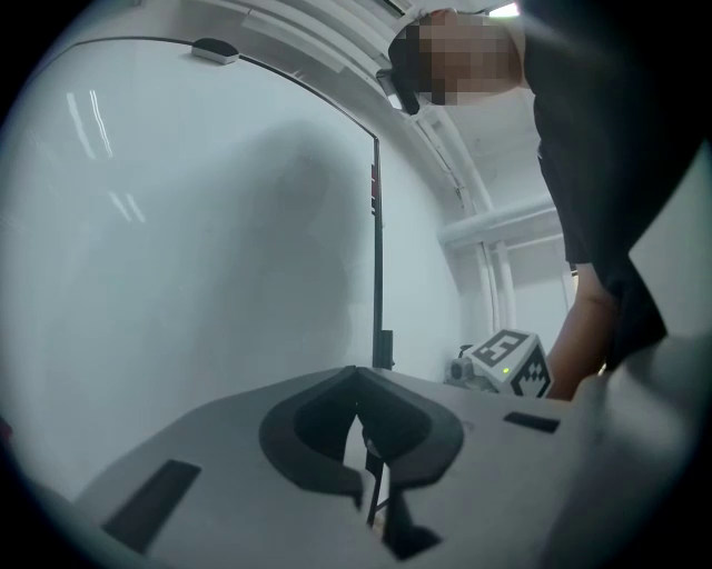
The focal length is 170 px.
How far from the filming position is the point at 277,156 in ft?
0.695

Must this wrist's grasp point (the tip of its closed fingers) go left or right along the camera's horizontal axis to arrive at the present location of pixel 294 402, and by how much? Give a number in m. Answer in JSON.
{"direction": "left", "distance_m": 0.033}

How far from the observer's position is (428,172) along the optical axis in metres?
1.746

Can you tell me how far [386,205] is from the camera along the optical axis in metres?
1.006

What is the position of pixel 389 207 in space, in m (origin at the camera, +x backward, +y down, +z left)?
(-1.027, -0.510, -0.224)

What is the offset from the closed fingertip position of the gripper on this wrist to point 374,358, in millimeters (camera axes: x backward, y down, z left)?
(-161, 72, -24)

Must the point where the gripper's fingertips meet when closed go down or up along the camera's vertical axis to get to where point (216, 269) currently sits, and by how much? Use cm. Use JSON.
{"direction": "up", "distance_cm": 7.0}

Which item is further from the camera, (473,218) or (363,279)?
(473,218)

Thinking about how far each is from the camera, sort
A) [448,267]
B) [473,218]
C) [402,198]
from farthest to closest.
[448,267], [473,218], [402,198]

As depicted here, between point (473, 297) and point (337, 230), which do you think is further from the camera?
point (473, 297)

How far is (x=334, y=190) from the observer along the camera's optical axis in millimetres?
277

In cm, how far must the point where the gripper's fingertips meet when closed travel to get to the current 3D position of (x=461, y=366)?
12.3

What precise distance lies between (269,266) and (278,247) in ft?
0.093

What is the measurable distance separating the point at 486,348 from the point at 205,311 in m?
0.302

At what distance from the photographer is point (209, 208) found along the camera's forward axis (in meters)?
0.149

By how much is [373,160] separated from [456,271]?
1769 mm

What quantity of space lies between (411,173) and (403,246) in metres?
0.892

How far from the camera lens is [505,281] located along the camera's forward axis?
1.320m

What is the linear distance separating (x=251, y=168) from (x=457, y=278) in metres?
2.042

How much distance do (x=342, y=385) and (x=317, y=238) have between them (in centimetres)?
20.5

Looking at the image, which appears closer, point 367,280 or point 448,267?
point 367,280

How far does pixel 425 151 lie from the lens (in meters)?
1.609

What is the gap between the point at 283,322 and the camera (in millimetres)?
191

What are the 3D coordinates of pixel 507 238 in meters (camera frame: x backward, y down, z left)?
(-1.261, -0.452, -1.469)

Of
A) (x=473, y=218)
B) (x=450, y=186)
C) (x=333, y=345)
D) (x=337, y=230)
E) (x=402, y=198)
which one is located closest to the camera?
(x=333, y=345)

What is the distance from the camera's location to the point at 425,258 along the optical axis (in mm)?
1256

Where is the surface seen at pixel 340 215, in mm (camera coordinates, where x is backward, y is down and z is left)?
(-278, -122, 25)
